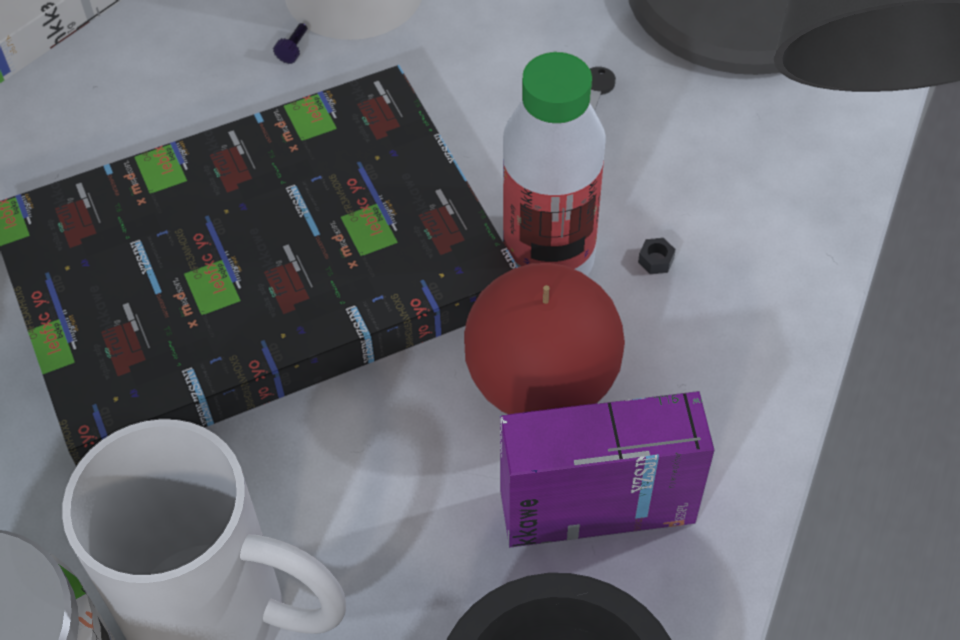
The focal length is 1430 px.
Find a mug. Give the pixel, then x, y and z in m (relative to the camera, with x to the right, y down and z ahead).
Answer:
(170,521), at (-0.131, 0.085, 0.608)

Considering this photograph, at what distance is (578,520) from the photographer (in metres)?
0.62

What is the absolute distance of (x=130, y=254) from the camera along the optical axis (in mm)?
699

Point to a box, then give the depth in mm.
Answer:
(603, 468), 583 mm

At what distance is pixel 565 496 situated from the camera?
0.60m

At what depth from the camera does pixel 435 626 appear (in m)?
0.61

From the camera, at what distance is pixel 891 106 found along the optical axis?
2.546 ft

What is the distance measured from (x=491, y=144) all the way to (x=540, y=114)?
5.86 inches

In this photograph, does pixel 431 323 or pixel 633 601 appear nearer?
pixel 633 601

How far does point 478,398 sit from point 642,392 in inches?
3.06

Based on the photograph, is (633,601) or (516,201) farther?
(516,201)

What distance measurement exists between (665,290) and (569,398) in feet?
0.36

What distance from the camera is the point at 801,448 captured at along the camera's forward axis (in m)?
0.66

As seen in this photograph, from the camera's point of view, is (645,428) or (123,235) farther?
(123,235)

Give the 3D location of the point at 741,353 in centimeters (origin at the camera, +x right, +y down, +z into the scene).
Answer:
(12.6, 1.6, 69.0)

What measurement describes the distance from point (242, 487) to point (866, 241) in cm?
35.9

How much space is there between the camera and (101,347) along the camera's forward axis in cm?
66.9

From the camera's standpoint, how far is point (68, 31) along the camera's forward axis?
809 mm

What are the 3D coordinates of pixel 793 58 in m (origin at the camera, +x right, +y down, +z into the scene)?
(0.115, -0.096, 0.525)
